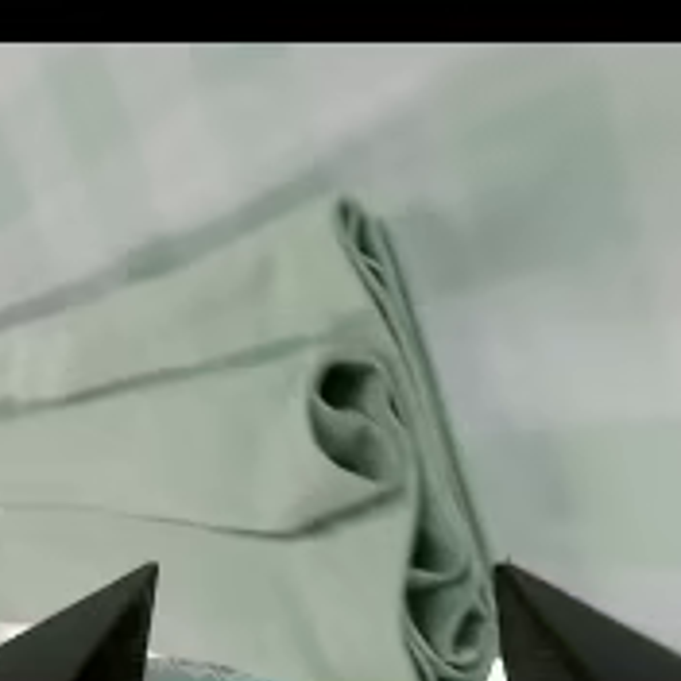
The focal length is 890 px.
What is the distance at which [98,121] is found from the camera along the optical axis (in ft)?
0.993

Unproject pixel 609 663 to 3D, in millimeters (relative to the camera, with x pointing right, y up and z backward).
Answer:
(43, -52, -140)

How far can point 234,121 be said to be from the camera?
26.1 centimetres

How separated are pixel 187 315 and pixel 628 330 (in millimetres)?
153

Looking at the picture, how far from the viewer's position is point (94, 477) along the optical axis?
365mm

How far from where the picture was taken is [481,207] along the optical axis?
0.217 metres

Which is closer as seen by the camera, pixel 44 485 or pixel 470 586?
pixel 470 586

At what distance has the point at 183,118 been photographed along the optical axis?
0.275 meters

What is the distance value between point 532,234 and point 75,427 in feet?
0.734

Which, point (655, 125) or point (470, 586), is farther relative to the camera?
point (470, 586)

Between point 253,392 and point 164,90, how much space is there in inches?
3.79

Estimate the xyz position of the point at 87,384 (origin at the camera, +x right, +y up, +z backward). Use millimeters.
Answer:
(-101, -18, -351)

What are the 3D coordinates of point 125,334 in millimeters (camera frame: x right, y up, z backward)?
(-80, 2, -328)

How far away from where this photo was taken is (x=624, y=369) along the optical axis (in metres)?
0.208

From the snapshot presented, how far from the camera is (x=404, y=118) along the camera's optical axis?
0.728 feet

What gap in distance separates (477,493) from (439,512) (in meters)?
0.012

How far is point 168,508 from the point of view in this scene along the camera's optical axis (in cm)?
33.6

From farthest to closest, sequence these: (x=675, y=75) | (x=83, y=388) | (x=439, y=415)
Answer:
(x=83, y=388) → (x=439, y=415) → (x=675, y=75)

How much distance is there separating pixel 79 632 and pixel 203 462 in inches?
6.38

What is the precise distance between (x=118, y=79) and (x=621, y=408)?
0.607 ft

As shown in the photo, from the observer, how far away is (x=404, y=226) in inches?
9.22

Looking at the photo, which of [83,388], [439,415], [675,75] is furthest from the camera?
[83,388]

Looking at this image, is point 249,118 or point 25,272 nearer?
point 249,118
